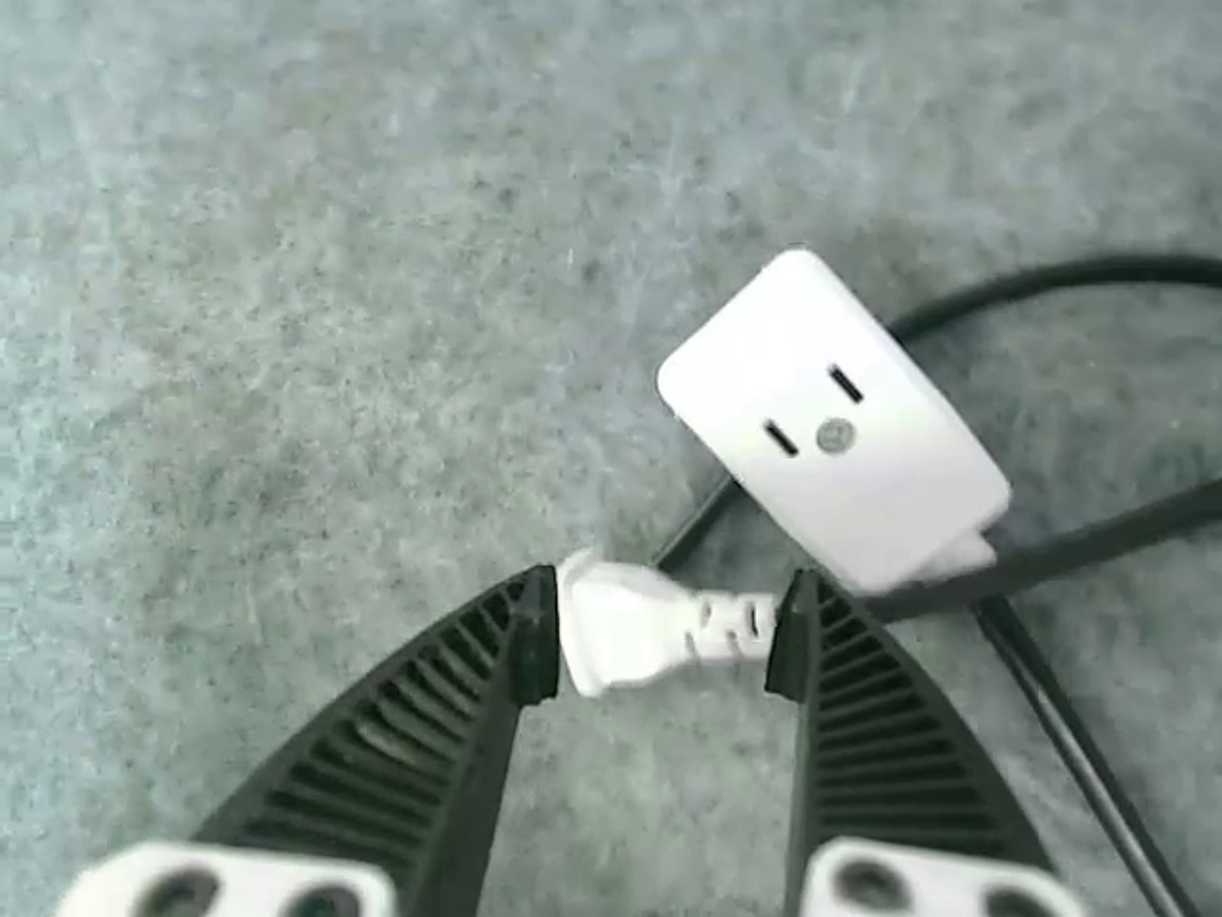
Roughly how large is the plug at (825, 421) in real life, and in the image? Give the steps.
Physical size: about 4.8 cm
Edge pixels: (722, 309), (944, 549)
Size in the image = sqrt((944 - 722)^2 + (549 - 309)^2) = 327 px
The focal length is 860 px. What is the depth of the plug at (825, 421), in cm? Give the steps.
Depth = focal length * physical size / size in the image = 860 * 4.8 / 327 = 12.6 cm
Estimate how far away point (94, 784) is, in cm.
20.4
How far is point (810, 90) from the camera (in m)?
0.153
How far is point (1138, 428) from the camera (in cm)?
13.3
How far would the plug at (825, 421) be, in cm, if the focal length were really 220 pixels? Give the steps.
Depth = focal length * physical size / size in the image = 220 * 4.8 / 327 = 3.2 cm
